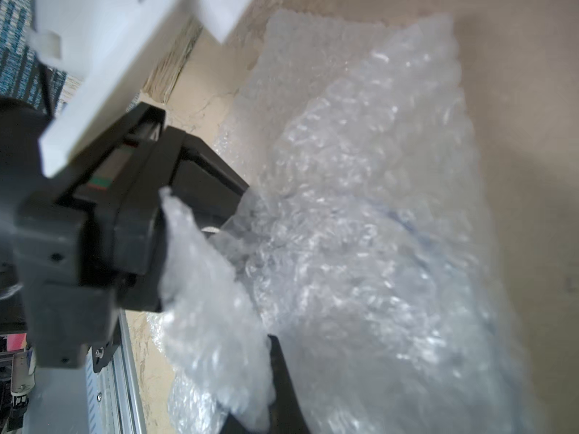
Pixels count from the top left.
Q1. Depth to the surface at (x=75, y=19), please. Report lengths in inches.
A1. 2.4

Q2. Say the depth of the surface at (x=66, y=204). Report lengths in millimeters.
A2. 56

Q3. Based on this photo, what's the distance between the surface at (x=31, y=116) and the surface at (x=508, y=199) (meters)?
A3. 0.190

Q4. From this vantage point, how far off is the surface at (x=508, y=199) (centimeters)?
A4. 11.3

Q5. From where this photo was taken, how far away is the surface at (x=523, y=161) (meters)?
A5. 0.113

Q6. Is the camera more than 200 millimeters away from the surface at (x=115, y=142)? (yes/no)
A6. no

